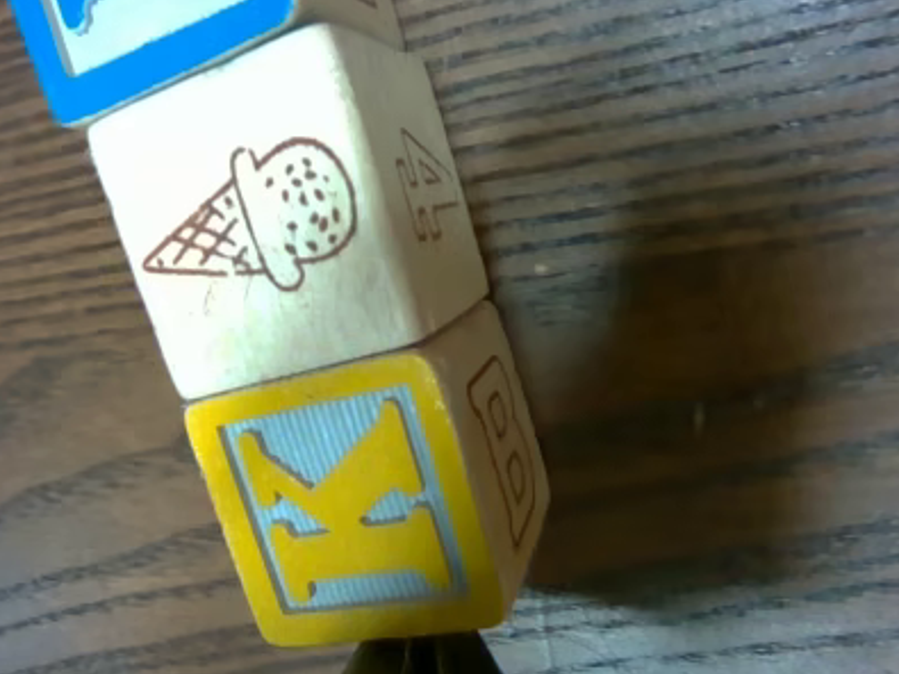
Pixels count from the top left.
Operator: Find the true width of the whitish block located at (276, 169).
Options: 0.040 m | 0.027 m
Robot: 0.040 m
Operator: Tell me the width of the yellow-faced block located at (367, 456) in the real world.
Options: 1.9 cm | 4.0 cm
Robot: 4.0 cm
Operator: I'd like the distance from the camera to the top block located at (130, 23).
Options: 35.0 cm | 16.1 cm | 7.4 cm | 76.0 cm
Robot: 7.4 cm
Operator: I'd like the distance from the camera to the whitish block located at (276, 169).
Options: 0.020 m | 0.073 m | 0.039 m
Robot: 0.073 m
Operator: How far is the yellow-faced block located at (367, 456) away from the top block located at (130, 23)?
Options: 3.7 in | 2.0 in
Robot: 2.0 in
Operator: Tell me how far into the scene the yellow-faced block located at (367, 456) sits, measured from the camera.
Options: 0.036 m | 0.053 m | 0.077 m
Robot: 0.077 m
